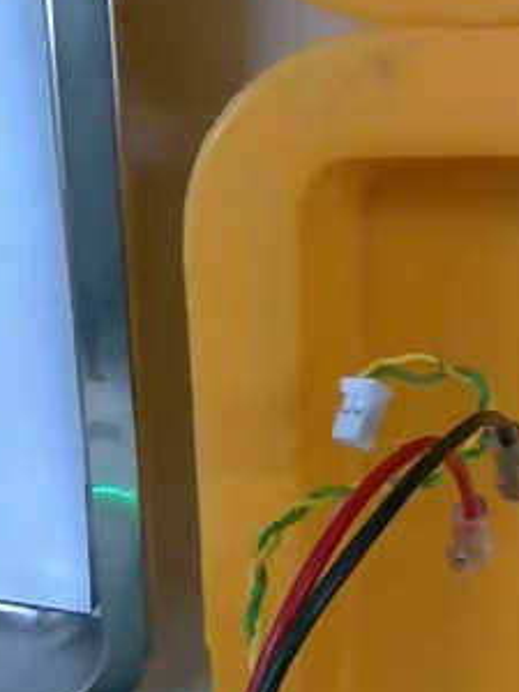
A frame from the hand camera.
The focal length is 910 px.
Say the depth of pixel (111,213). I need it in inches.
Around 6.8 in.
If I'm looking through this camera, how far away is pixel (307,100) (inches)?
Around 4.8 in.
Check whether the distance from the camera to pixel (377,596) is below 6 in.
No.
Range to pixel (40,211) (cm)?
Around 20.1 cm.
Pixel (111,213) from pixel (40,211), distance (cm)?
Around 3.5 cm.
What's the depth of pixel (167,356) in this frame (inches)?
Around 8.2 in.
